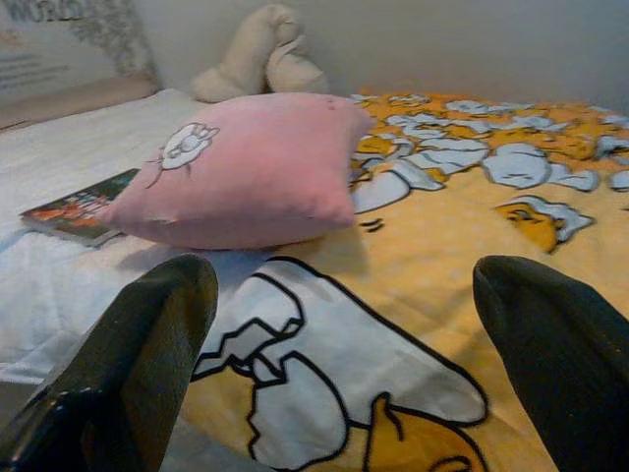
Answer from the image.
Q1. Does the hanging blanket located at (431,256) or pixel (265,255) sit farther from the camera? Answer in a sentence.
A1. It's pixel (265,255).

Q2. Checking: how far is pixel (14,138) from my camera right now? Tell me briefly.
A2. About 92.2 cm.

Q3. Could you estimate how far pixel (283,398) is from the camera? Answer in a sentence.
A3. Its depth is about 34.6 cm.

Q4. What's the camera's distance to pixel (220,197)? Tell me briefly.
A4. Roughly 37.9 cm.

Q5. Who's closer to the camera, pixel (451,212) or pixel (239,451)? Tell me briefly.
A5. Pixel (239,451), it seems.

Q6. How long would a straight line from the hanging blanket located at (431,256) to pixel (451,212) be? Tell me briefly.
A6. About 7.2 cm apart.

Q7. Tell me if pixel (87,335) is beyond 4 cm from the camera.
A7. Yes

